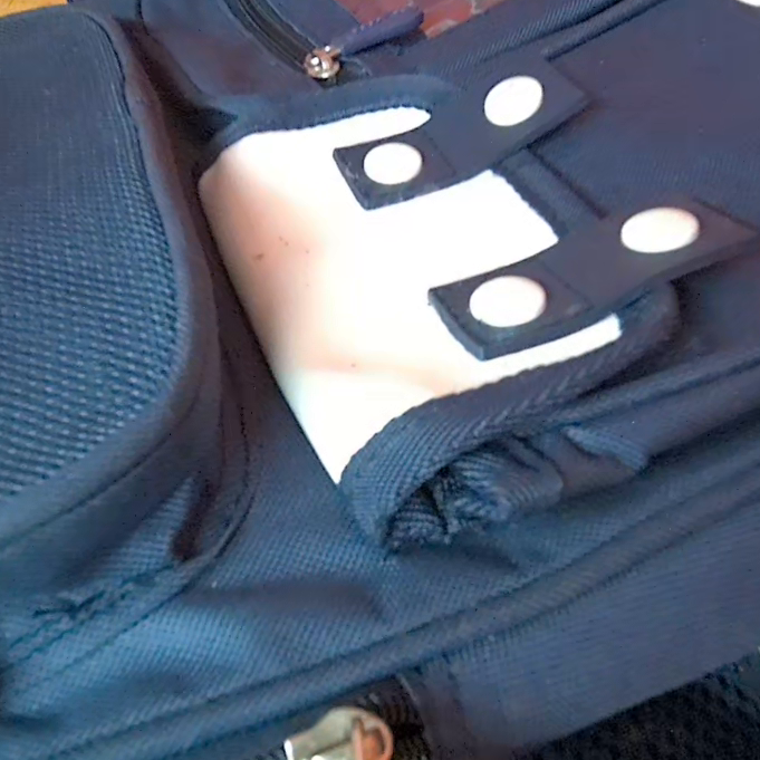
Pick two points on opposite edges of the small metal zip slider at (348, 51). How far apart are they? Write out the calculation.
Real size ~ 4.1 cm
Endpoints: (307, 73), (422, 14)
Apparent size = sqrt((422 - 307)**2 + (73 - 14)**2) = 129 px
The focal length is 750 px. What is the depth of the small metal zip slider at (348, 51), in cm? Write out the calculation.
Distance = focal length * real size / apparent size = 750 * 4.1 / 129 = 23.8 cm
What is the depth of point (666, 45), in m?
0.193
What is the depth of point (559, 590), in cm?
11.6
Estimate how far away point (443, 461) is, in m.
0.118
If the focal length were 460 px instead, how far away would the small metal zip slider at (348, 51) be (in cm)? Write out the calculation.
Distance = focal length * real size / apparent size = 460 * 4.1 / 129 = 14.6 cm
